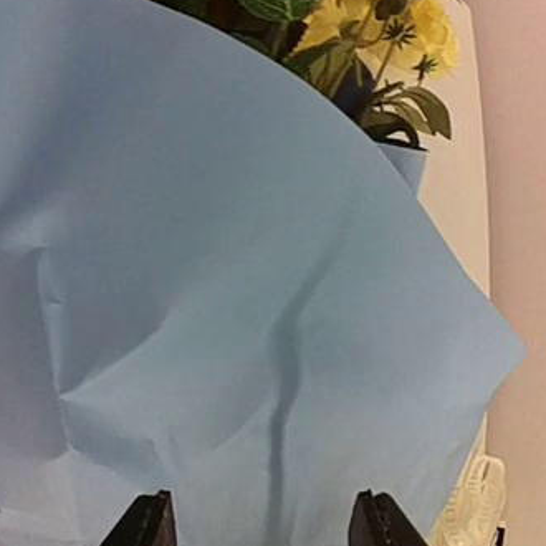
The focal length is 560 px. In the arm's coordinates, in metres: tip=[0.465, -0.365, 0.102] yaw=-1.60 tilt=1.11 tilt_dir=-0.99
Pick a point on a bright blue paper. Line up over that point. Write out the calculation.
Bright blue paper: pixel (187, 290)
Where the gripper would land: (7, 432)
Error right in the image ≈ 0.049 m
Error up in the image ≈ 0.040 m
Image right, in the arm's axes = (cos(yaw), sin(yaw)) = (cos(-1.60), sin(-1.60)) = (-0.029, -1.000)
Image up, in the arm's axes = (-sin(yaw), cos(yaw)) = (1.000, -0.029)
Move = error right × image right + error up × image up = 0.049 × (-0.029, -1.000) + 0.040 × (1.000, -0.029) = (0.039, -0.050) m
Goal = tip + move = (0.465, -0.365) + (0.039, -0.050) = (0.504, -0.415) m
Distance to move = √(0.039² + (-0.050)²) = 0.063 m
Lined up already (within 0.02 m)? 0.063 ≥ 0.02, so no
